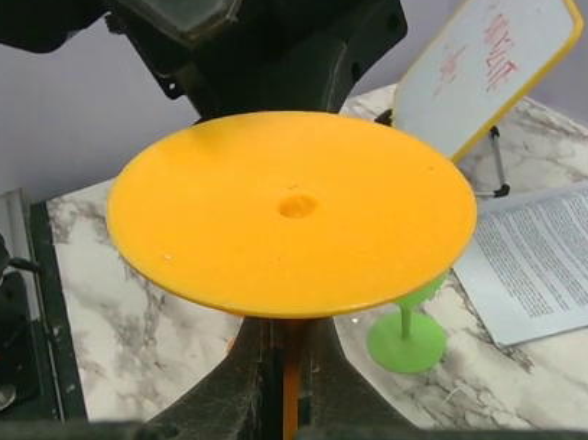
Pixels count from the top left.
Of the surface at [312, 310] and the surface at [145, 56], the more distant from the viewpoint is the surface at [145, 56].
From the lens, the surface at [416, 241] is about 10 centimetres away.
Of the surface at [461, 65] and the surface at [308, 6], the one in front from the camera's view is the surface at [308, 6].
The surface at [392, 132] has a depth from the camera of 14 centimetres.
